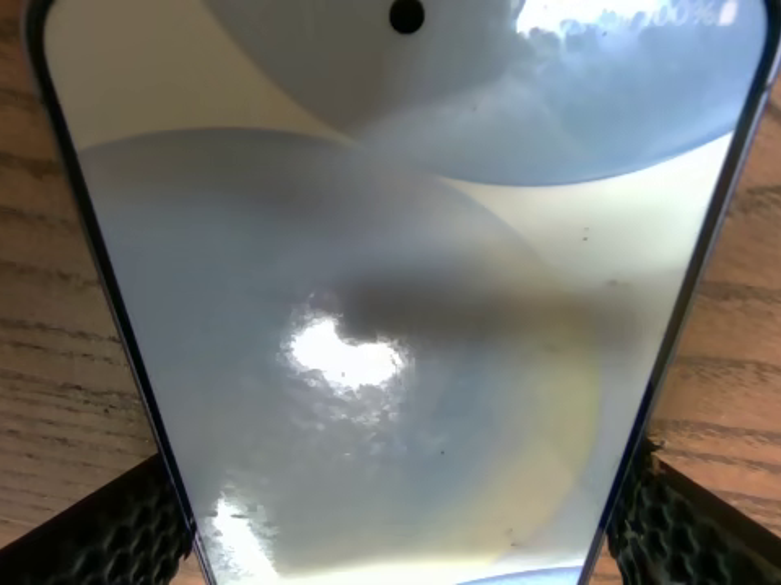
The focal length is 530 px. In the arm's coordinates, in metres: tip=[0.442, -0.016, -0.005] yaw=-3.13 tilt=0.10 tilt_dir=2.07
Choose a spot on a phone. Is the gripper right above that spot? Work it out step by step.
Phone: at (397, 327)
Spot straight below the gripper: (376, 480)
Error right in the picture ~ 0.002 m
Error up in the picture ~ 0.034 m
Picture right, in the arm's axes = (cos(yaw), sin(yaw)) = (cos(-3.13), sin(-3.13)) = (-1.000, -0.012)
Picture up, in the arm's axes = (-sin(yaw), cos(yaw)) = (0.012, -1.000)
Move = error right * picture right + error up * picture up = 0.002 * (-1.000, -0.012) + 0.034 * (0.012, -1.000) = (-0.002, -0.034) m
Goal = tip + move = (0.442, -0.016) + (-0.002, -0.034) = (0.440, -0.050) m
Distance to move = sqrt((-0.002)**2 + (-0.034)**2) = 0.034 m
Lined up (within 0.02 m)? 0.034 >= 0.02, so no
